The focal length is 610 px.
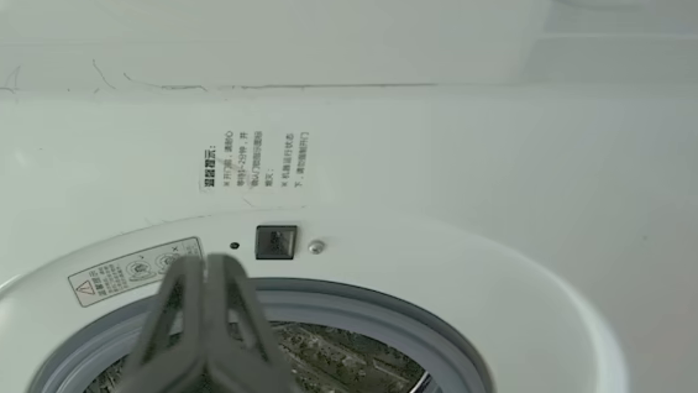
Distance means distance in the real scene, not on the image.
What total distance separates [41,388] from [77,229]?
164 millimetres

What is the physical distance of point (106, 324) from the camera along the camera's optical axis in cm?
35.1

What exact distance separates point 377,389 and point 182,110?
401 millimetres

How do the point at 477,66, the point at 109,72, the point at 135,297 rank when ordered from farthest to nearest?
the point at 135,297
the point at 477,66
the point at 109,72

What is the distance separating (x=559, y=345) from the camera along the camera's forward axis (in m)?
0.432

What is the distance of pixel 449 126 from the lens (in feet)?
0.957

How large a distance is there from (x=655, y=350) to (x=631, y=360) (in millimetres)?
14

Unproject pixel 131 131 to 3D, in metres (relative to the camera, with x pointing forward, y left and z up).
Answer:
(0.259, 0.095, 0.030)

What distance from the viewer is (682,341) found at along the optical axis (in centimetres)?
41.8

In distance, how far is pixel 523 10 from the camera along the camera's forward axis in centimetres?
37.5

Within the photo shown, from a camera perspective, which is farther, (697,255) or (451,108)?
(697,255)

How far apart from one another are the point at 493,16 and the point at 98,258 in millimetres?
251

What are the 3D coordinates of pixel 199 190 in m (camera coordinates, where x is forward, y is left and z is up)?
(0.283, 0.070, 0.003)

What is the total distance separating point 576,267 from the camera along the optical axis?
36.1 cm

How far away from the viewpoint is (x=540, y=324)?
1.364 ft

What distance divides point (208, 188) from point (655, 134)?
0.674 feet

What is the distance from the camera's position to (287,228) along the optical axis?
33.3 cm

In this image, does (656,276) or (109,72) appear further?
(656,276)

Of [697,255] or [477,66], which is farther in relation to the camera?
[697,255]

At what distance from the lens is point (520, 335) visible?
0.420m

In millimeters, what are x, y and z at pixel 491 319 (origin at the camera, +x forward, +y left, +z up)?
(407, -85, -77)

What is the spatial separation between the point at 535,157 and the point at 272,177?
0.122 m

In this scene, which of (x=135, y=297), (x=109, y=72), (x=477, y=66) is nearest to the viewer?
(x=109, y=72)
